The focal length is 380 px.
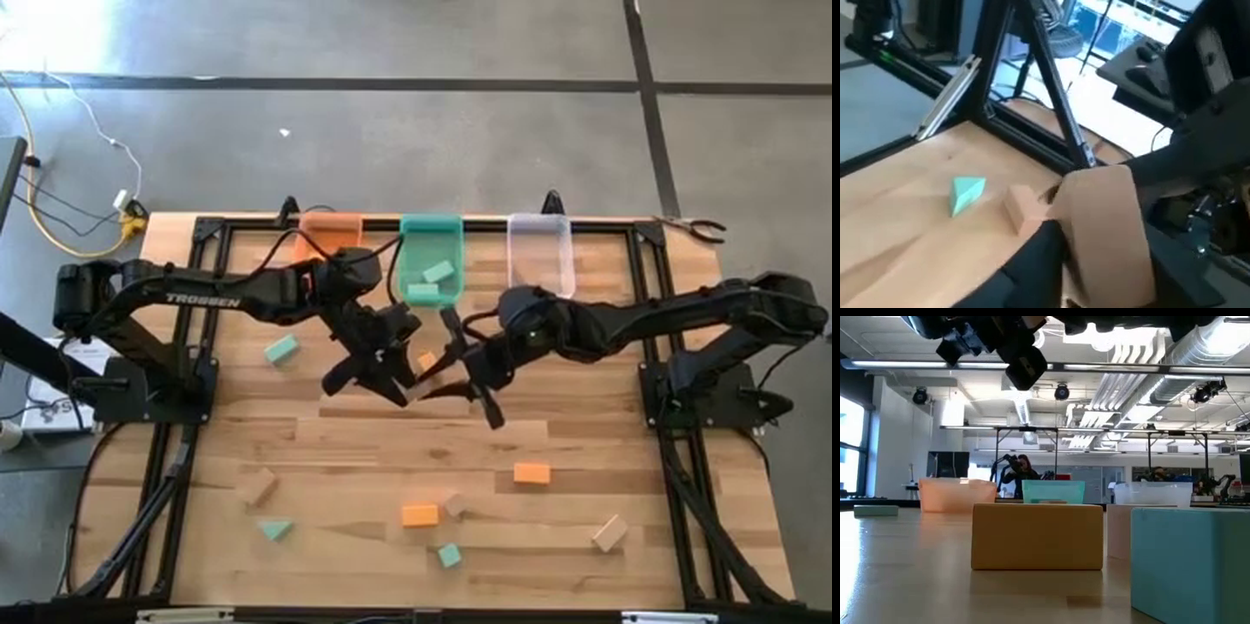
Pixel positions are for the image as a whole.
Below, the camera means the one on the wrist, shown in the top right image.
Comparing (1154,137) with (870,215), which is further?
(1154,137)

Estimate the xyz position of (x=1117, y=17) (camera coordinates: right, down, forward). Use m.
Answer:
(0.606, -1.129, 3.184)

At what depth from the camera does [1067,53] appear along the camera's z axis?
2.07m

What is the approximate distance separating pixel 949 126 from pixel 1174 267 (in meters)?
0.57

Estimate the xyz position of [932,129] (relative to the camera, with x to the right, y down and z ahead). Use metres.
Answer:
(-0.165, -0.035, 0.569)

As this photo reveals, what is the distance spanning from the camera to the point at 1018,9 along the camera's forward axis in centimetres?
53.4

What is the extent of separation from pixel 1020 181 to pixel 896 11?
1.284 ft

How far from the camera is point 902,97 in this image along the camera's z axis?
7.136 ft

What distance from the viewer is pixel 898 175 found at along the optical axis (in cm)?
47.8

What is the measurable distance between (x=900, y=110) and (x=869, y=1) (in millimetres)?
1494

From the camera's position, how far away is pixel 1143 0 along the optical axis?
3006 mm

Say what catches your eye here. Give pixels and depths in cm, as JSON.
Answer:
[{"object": "pale wood block", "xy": [1105, 234], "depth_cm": 8.7}]

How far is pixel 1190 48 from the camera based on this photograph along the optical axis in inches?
7.02

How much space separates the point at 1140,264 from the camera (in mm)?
82

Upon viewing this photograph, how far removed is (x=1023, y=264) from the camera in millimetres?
76

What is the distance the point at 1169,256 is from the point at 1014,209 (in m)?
0.40

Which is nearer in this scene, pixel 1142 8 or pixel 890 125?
pixel 890 125

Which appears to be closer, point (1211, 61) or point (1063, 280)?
point (1063, 280)
